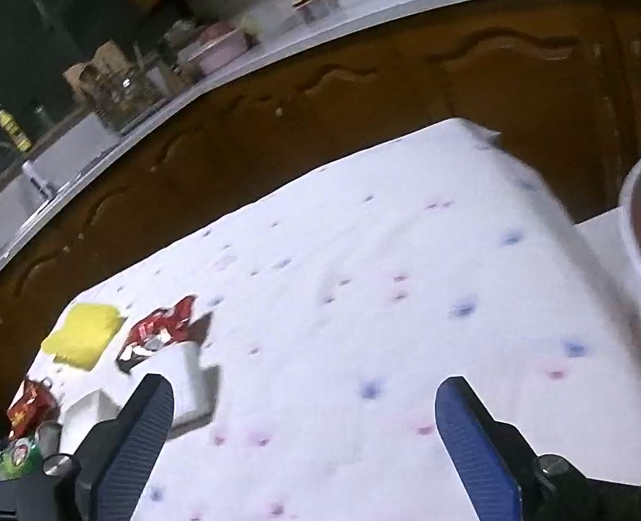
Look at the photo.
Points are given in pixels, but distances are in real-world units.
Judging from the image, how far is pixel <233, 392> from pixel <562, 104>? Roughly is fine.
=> 0.71 m
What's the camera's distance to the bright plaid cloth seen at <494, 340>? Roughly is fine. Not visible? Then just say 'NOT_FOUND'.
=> NOT_FOUND
